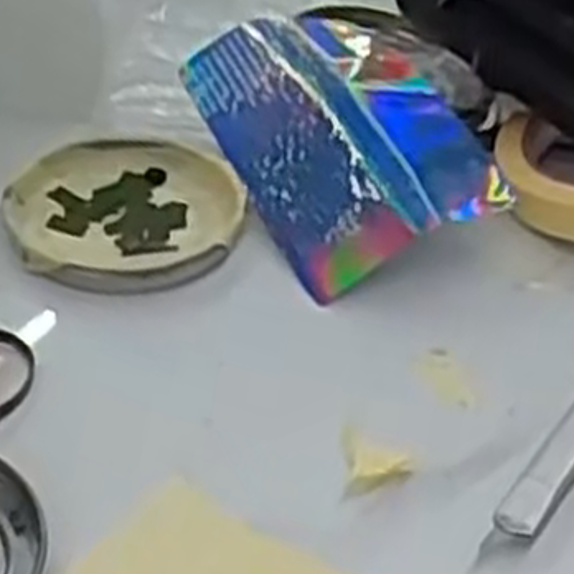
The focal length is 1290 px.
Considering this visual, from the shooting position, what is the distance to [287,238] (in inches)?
17.09

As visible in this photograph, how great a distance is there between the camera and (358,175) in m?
0.435

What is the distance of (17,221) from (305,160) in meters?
0.100

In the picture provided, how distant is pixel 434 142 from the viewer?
44.2 cm

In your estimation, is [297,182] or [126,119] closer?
[297,182]

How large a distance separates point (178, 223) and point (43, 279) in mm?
57

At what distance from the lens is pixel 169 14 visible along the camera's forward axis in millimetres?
573

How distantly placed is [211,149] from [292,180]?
0.041 m

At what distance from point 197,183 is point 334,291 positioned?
0.240ft

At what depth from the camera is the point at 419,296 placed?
41.3cm

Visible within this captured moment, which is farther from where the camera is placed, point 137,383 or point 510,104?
point 510,104

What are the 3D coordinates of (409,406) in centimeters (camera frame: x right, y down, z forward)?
(3.6, 3.5, 38.3)

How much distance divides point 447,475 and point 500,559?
0.114ft

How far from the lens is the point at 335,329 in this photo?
1.341 feet

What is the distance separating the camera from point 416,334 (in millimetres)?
405

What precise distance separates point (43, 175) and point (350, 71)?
0.117m

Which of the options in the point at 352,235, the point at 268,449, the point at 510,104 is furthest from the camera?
the point at 510,104

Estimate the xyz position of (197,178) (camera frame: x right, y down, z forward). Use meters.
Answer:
(-0.032, -0.038, 0.463)

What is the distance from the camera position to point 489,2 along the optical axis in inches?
19.70

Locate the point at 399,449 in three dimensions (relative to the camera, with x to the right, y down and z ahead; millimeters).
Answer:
(32, 46, 364)

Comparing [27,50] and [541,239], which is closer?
[541,239]

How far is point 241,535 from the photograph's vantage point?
0.335 meters

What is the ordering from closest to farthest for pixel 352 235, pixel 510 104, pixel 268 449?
pixel 268 449, pixel 352 235, pixel 510 104
